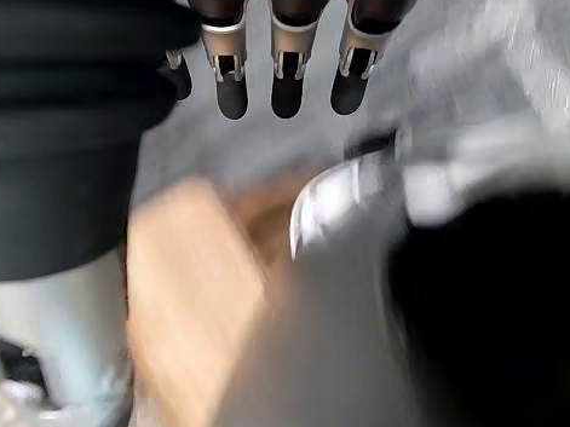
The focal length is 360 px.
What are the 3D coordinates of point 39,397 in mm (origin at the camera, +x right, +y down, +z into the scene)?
(-47, 35, 68)

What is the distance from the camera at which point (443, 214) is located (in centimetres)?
14.9

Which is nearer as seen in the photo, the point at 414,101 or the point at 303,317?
the point at 303,317

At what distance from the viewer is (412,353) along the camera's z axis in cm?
11.4

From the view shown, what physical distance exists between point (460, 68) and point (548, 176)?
53.8 cm

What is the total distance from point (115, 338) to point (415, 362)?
0.084m

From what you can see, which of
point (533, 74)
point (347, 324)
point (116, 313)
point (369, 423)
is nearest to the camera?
point (116, 313)

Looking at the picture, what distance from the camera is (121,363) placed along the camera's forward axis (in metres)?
0.075

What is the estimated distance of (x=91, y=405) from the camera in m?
0.072

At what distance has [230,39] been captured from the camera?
0.131 metres

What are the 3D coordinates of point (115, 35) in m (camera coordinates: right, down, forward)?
(-0.023, -0.024, 0.047)

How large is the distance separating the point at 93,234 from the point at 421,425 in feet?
0.297

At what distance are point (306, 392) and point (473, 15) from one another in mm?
674

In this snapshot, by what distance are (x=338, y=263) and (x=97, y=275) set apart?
0.100 m

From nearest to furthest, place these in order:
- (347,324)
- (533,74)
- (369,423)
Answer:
1. (369,423)
2. (347,324)
3. (533,74)

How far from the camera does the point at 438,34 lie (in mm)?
607

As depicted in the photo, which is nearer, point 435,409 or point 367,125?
point 435,409

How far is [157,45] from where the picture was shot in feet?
0.168

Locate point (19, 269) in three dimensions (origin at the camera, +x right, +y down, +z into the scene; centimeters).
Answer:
(-4.3, 0.9, 5.8)

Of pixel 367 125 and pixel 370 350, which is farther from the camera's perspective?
pixel 367 125

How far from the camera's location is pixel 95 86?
0.159 feet

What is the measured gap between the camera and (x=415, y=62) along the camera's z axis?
0.620m

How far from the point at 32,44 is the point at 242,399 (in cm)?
11.2
